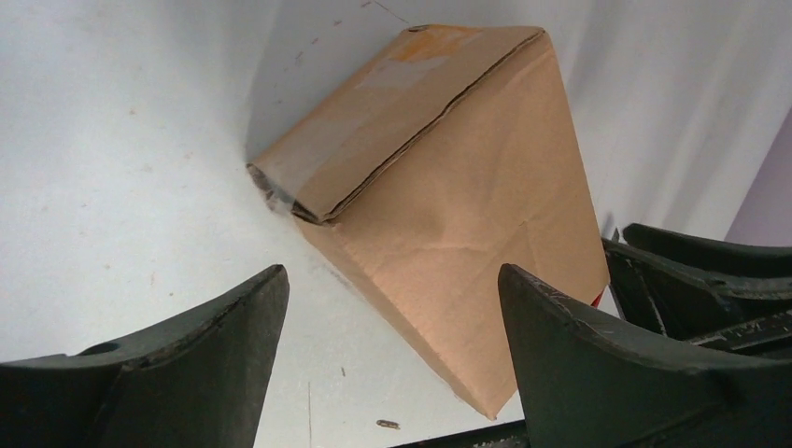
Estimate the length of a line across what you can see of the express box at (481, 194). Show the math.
Real size: about 18.9 cm
Endpoints: (357, 70), (589, 302)
Size in the image = sqrt((589 - 357)^2 + (302 - 70)^2) = 328 px
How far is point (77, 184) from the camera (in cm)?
16.8
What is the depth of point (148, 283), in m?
0.196
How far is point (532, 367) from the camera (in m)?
0.112
